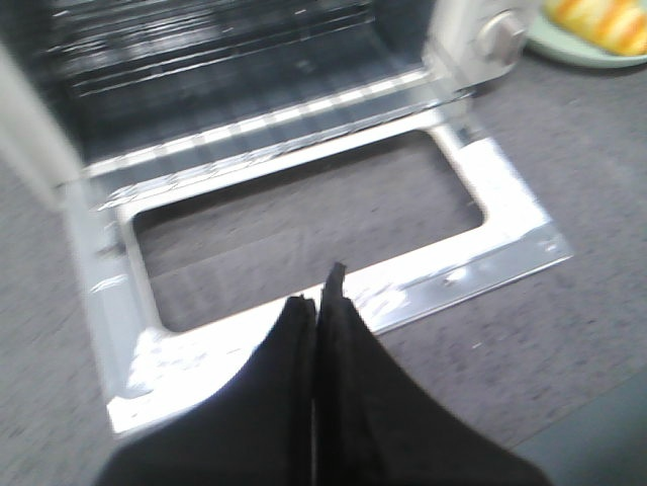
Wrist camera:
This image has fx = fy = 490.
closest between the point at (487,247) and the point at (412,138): The point at (487,247).
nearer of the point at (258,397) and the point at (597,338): The point at (258,397).
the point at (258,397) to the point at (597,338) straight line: 12.4 inches.
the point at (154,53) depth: 15.0 inches.
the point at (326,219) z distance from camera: 14.2 inches.
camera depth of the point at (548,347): 12.5 inches.
